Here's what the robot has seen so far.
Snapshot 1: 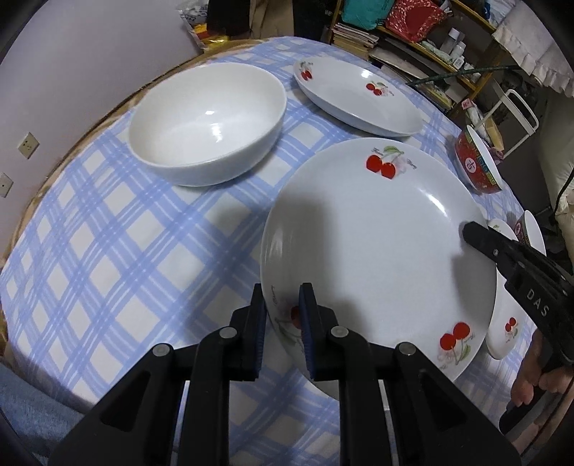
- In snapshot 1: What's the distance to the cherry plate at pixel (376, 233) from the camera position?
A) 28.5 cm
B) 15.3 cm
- B
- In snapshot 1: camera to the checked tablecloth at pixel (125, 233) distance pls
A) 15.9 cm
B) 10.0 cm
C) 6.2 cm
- A
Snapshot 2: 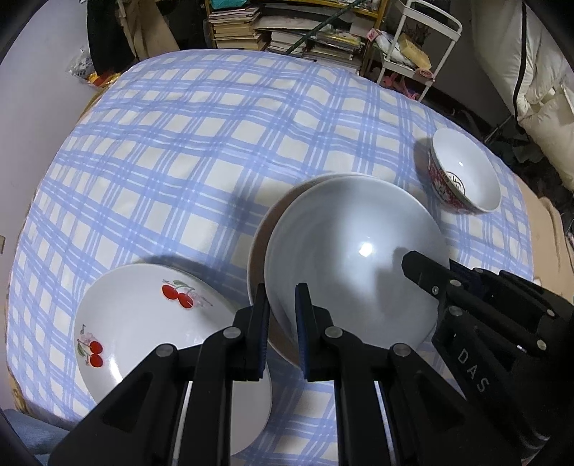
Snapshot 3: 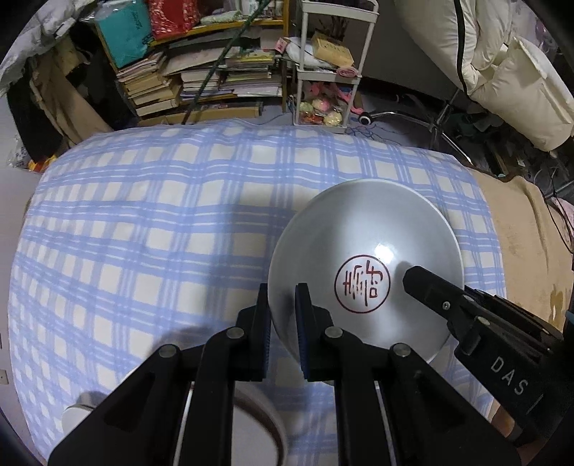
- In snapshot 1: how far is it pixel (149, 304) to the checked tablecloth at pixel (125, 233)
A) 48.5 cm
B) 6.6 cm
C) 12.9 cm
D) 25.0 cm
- B
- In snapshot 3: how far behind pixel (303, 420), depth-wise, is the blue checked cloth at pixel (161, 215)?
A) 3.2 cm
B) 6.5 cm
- B
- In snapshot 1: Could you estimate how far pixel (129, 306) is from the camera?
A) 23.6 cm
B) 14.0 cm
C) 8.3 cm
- B
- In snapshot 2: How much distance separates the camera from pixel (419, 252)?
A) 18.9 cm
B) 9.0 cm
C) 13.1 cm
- C
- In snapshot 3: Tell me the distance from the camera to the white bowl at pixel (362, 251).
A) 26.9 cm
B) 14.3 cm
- B
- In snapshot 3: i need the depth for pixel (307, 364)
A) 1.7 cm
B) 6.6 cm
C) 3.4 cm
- B
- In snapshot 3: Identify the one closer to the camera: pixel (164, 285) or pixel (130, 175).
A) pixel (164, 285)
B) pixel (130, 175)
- A
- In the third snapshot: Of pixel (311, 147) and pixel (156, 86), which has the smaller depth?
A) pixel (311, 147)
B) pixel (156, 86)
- A
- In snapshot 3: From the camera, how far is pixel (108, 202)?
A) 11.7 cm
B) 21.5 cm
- B
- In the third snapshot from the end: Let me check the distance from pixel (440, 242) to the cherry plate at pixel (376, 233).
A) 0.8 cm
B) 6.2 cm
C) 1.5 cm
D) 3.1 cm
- B
